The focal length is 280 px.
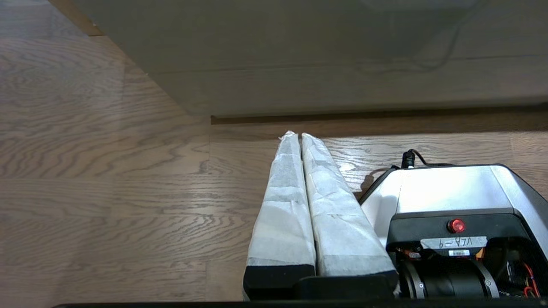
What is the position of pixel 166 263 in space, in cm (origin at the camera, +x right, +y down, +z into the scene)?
(-32.4, 31.1, 81.9)

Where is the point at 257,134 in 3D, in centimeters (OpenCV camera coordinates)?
(-6.0, -7.5, 88.9)

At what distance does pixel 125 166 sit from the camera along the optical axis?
884 millimetres

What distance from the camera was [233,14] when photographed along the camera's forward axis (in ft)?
1.300

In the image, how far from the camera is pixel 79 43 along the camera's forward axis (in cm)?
99.0

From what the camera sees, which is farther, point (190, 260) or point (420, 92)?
point (190, 260)

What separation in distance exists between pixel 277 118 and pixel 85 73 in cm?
69.1

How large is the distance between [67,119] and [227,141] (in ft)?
1.825

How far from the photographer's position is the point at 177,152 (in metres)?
0.888

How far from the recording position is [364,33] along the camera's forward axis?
0.449m

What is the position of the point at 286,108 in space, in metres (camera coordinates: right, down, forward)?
(0.029, -0.137, 0.767)

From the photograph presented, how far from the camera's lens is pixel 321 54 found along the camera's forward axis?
0.504 m

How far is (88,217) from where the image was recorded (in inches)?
33.64

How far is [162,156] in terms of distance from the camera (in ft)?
2.908

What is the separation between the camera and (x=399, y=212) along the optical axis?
22.80 inches

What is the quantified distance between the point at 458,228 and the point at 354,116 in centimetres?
44.3

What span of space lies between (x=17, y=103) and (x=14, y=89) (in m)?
0.057

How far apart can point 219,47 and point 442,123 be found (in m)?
0.742

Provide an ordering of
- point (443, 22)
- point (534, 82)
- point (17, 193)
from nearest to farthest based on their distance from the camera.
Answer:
point (443, 22) < point (534, 82) < point (17, 193)

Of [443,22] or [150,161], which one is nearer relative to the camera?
[443,22]

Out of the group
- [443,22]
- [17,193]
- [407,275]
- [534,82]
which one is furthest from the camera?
[17,193]

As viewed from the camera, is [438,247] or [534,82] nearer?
[438,247]

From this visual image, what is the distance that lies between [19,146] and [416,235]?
3.959 ft
